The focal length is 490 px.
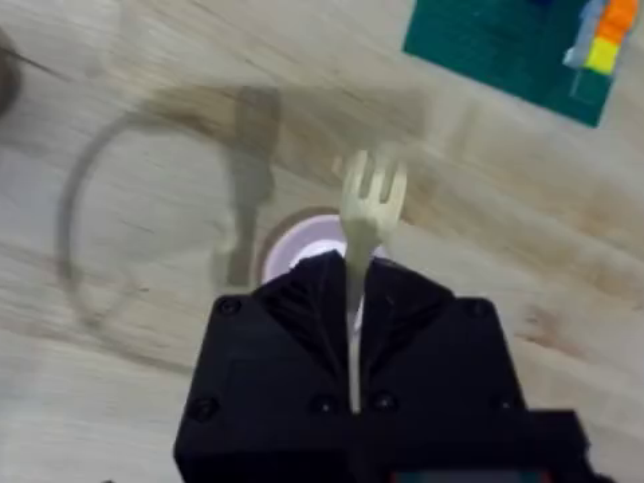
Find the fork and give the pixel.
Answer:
(369, 213)

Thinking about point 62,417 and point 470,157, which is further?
point 470,157

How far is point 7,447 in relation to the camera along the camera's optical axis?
0.283 m

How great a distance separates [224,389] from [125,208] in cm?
18.8

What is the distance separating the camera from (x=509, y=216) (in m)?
0.340

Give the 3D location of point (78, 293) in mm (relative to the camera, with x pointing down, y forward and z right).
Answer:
(28, 277, -133)

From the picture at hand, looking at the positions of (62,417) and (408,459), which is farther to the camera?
(62,417)

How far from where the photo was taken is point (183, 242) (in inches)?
11.28

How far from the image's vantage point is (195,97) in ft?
0.895

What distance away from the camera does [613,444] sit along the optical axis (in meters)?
0.414

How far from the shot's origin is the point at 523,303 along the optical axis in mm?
358

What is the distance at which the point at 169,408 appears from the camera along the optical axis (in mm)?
303

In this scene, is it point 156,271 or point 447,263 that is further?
point 447,263

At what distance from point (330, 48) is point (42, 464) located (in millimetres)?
291

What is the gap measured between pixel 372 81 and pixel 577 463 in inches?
9.78

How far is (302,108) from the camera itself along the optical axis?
0.947 ft

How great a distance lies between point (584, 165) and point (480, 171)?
0.087m

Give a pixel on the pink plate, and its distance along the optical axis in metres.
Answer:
[302, 242], 0.296 metres

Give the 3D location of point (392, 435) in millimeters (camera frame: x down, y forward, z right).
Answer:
(39, 99, 14)
